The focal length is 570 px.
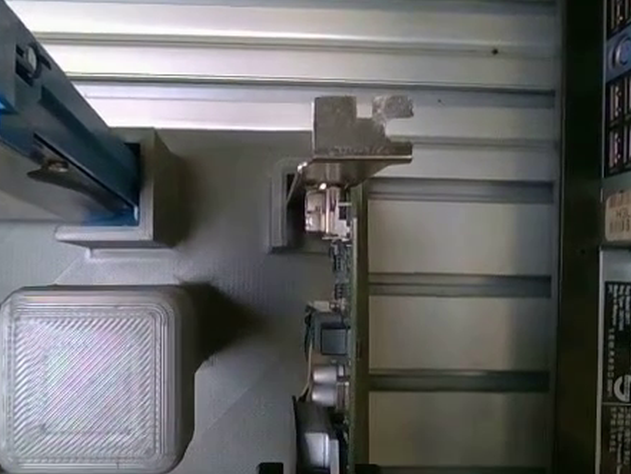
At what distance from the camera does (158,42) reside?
0.769ft

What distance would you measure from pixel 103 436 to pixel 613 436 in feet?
0.674

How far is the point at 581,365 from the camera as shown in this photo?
0.220m

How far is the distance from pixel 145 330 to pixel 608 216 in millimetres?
193

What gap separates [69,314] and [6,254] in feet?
0.513

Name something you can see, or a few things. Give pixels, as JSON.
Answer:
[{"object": "gpu", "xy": [345, 321]}]

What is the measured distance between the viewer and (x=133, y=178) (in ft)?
0.581

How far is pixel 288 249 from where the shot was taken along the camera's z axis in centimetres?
21.0

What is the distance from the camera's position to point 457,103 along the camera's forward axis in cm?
24.3

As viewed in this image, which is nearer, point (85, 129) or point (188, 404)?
point (188, 404)

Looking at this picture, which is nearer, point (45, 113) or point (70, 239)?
point (45, 113)

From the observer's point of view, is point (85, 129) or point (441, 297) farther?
point (441, 297)

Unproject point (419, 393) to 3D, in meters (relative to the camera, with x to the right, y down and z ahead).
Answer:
(0.042, 0.064, 0.230)

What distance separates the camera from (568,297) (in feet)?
0.728

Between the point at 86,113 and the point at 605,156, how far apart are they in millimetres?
189

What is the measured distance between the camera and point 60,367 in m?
0.079

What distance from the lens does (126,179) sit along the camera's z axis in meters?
0.171

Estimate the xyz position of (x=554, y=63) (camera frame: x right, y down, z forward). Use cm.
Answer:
(10.0, -7.3, 24.8)
